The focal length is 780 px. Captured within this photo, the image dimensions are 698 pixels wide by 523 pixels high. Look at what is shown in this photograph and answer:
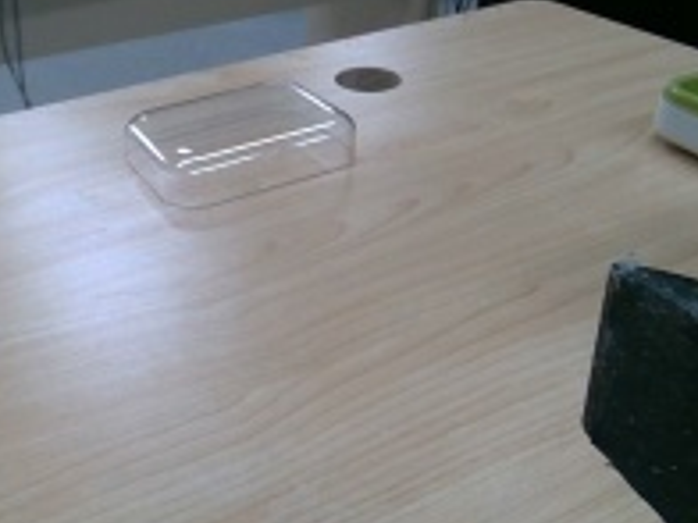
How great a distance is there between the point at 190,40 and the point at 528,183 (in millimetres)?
1170

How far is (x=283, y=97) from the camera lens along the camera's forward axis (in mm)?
560

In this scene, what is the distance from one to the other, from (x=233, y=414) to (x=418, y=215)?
184 mm

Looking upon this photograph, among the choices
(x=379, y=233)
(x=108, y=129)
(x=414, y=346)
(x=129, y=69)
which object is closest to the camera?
(x=414, y=346)

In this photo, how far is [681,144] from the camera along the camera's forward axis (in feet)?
1.674

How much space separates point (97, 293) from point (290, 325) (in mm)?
103

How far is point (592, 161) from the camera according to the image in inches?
20.22

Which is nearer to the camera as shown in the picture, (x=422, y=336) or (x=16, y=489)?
(x=16, y=489)

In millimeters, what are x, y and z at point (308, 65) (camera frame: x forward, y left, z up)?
(641, 36, 159)

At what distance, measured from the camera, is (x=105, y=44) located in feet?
4.647

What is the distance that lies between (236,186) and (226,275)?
9.0 centimetres

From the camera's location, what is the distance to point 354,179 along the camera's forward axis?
19.25 inches

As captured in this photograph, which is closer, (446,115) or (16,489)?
(16,489)

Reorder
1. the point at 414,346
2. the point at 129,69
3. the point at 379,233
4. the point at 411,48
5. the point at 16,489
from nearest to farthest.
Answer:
1. the point at 16,489
2. the point at 414,346
3. the point at 379,233
4. the point at 411,48
5. the point at 129,69

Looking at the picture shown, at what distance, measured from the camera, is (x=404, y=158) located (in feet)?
1.683

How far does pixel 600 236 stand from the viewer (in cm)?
44.4

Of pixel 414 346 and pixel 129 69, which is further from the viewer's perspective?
pixel 129 69

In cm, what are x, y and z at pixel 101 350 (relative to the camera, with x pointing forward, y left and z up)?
(35.0, 11.7, -4.2)

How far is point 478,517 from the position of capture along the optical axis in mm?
289

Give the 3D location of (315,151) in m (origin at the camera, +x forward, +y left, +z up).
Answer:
(0.512, 0.024, 0.072)

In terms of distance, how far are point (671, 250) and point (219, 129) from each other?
0.278 metres

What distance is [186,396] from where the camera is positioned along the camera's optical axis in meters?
0.330

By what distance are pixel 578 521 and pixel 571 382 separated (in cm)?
7.3
